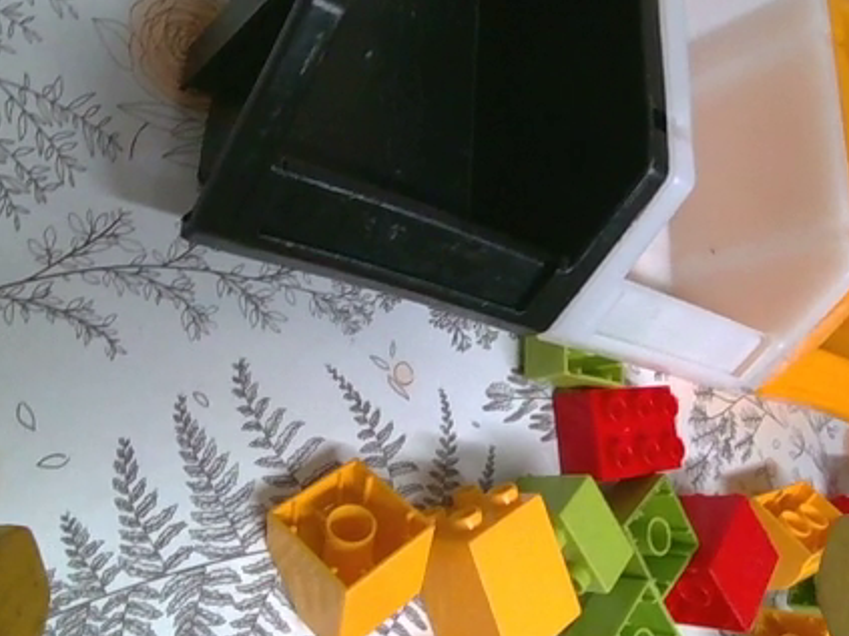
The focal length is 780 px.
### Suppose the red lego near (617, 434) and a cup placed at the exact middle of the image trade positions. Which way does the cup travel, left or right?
right

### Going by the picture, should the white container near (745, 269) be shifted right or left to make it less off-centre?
left

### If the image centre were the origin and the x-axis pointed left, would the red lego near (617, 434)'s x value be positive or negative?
negative

